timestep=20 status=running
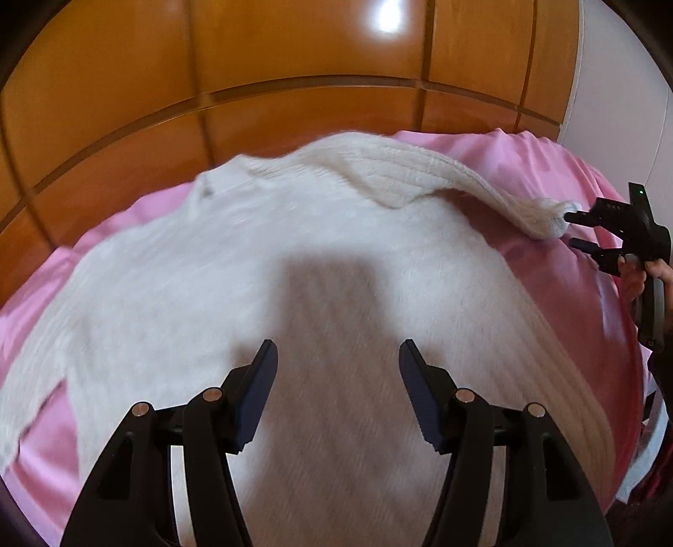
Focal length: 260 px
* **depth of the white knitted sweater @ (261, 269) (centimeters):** 22
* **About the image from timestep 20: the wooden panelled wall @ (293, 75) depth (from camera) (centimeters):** 30
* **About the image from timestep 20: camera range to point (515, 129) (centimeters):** 51
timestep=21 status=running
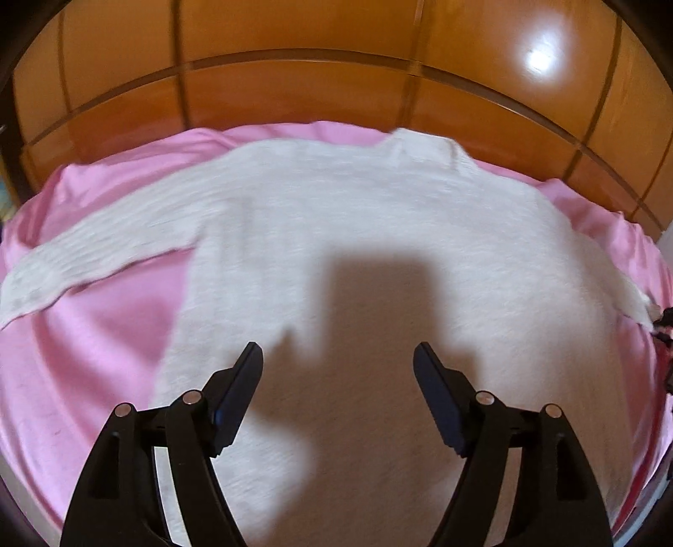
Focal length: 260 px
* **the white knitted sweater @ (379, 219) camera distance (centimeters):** 21
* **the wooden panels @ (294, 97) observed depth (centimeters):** 34
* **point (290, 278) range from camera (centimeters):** 17
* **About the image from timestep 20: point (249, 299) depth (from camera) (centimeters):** 20
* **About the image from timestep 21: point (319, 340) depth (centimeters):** 15
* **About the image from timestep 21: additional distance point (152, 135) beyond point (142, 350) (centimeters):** 25
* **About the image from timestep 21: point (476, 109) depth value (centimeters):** 31
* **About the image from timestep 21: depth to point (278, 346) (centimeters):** 15
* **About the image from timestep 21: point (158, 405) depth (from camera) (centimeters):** 11
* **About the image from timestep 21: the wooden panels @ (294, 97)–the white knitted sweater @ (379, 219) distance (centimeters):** 30
